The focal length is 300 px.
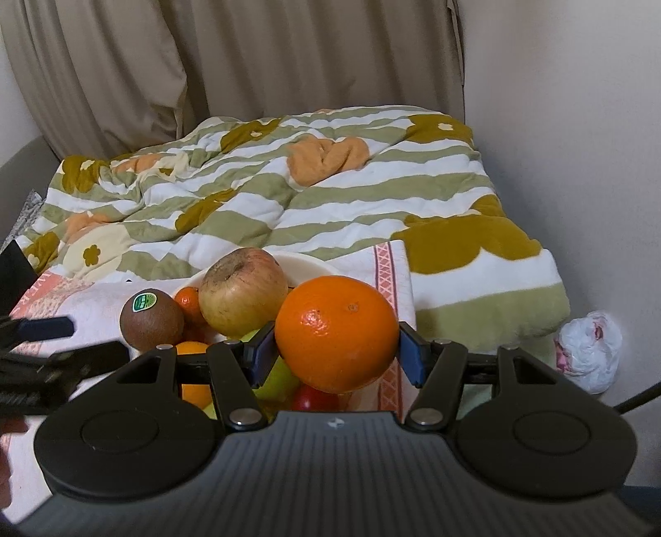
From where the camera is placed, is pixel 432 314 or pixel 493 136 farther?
pixel 493 136

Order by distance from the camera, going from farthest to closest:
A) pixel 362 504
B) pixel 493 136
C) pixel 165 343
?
pixel 493 136, pixel 165 343, pixel 362 504

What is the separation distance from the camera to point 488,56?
0.720 meters

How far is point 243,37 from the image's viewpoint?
0.993m

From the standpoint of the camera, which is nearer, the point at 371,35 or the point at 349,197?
the point at 349,197

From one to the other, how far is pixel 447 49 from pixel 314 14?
0.522 metres

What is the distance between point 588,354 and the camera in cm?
39.6

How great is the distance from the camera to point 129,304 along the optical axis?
19.8 centimetres

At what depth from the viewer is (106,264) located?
664 mm

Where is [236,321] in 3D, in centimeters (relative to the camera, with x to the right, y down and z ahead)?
(-6.9, 4.7, 20.4)

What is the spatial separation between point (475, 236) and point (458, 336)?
5.53 inches

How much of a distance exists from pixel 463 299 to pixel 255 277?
263 mm

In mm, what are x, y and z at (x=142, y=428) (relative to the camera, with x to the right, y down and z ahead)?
(-39, 35, 46)

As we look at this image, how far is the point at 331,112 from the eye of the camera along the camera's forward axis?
1085 millimetres

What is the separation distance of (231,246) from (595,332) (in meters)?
0.731

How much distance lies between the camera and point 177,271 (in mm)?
546

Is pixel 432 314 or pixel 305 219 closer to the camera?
pixel 432 314

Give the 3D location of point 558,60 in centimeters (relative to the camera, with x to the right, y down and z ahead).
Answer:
(46.7, -40.5, 41.6)

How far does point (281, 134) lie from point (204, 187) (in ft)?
1.045

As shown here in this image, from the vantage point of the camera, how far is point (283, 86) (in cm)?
116.8

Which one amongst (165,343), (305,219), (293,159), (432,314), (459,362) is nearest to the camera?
(459,362)

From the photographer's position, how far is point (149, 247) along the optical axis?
67.3 cm
